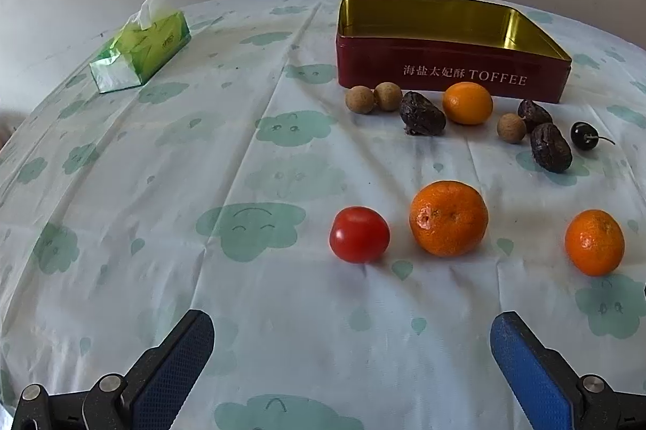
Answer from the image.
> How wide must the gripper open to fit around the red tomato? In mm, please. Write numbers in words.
Thirty-one millimetres.
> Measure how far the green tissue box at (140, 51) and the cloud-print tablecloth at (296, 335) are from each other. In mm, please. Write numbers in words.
Three hundred eighty-five millimetres.
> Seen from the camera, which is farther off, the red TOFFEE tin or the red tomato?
The red TOFFEE tin.
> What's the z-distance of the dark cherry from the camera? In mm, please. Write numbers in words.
Two hundred twenty-seven millimetres.
